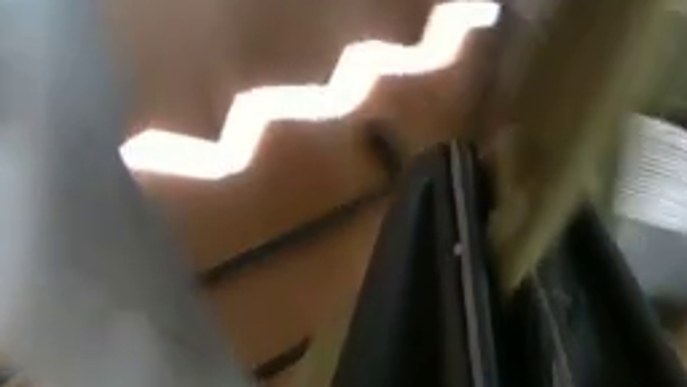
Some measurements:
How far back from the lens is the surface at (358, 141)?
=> I'd say 1.32 metres.
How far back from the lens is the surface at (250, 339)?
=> I'd say 1.16 metres.
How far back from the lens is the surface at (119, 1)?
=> I'd say 0.99 metres.
